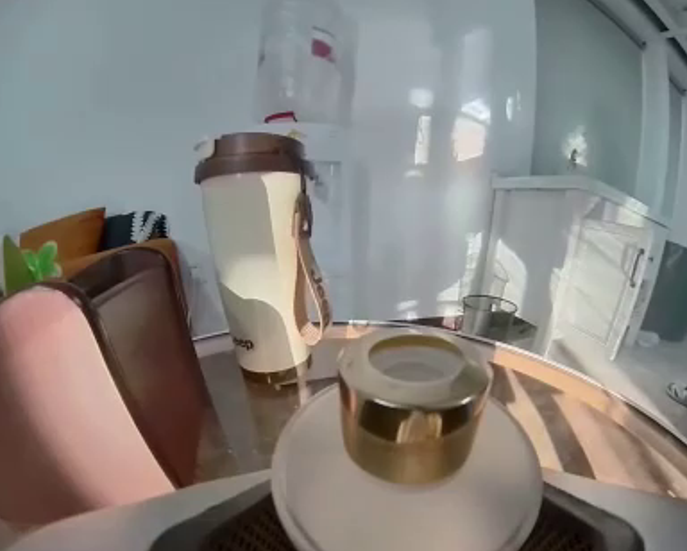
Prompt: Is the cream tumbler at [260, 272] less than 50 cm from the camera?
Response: Yep

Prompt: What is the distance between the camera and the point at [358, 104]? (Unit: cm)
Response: Approximately 105.6 cm

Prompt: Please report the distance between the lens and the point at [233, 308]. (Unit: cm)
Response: Approximately 20.9 cm

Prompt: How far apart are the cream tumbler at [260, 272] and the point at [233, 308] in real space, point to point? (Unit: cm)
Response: Approximately 3.9 cm

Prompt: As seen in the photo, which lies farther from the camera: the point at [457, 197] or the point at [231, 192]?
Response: The point at [457, 197]

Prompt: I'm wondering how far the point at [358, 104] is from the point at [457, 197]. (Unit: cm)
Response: Approximately 58.2 cm

